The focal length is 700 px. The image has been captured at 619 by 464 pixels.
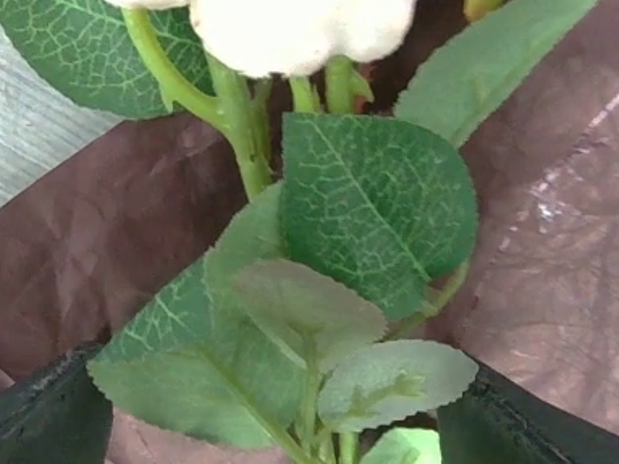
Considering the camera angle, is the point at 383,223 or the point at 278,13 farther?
the point at 383,223

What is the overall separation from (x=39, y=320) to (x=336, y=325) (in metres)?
0.06

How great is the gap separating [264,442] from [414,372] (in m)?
0.03

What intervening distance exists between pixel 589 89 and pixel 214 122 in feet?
0.22

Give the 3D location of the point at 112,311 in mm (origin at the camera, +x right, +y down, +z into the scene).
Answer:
(-40, 16, 140)

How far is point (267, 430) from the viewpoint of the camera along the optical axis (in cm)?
11.8

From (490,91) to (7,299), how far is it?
0.10 m

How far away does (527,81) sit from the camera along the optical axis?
0.13 meters

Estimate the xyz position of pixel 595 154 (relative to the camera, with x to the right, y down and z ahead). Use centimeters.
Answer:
(5.3, -1.4, 13.3)

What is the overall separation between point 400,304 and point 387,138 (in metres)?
0.03

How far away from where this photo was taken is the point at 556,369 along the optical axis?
151mm

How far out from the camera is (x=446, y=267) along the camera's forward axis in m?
0.11

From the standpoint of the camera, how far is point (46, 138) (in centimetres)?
13.3

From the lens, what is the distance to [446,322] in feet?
0.48

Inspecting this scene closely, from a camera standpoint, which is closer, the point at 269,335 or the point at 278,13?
the point at 278,13

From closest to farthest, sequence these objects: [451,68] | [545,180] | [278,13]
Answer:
[278,13]
[451,68]
[545,180]

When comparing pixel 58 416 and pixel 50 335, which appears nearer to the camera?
pixel 58 416

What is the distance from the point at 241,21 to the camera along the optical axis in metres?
0.08

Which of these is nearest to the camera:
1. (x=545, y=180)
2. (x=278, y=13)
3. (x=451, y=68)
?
(x=278, y=13)

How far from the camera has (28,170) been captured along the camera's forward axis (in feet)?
0.45

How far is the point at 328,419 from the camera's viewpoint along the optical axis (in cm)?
12.5

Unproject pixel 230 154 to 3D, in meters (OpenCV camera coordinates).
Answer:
(-0.015, -0.015, 0.134)
